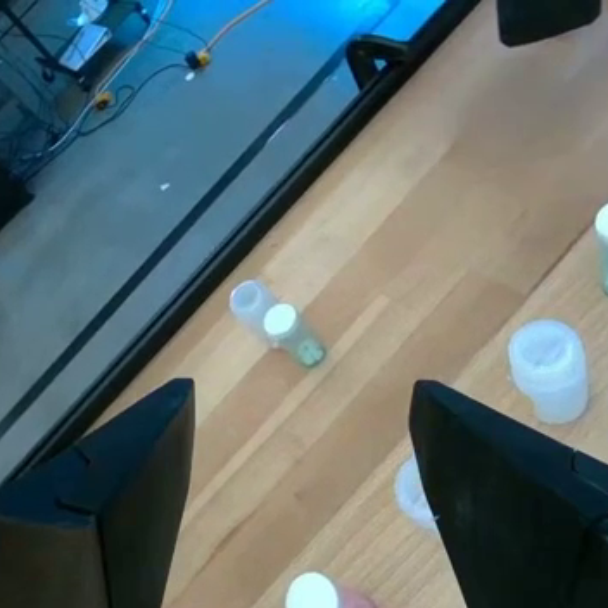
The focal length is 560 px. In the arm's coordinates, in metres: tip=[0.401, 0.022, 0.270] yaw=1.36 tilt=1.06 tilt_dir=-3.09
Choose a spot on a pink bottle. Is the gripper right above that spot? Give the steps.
Pink bottle: pixel (325, 596)
Spot straight below the gripper: below the image
Error right in the image ~ -0.057 m
Error up in the image ~ 0.003 m
Image right, in the arm's axes = (cos(yaw), sin(yaw)) = (cos(1.36), sin(1.36)) = (0.209, 0.978)
Image up, in the arm's axes = (-sin(yaw), cos(yaw)) = (-0.978, 0.209)
Move = error right * image right + error up * image up = -0.057 * (0.209, 0.978) + 0.003 * (-0.978, 0.209) = (-0.015, -0.055) m
Target = tip + move = (0.401, 0.022) + (-0.015, -0.055) = (0.386, -0.033) m
Length of the move = sqrt((-0.015)**2 + (-0.055)**2) = 0.057 m
Lined up (within 0.02 m)? 0.057 >= 0.02, so no
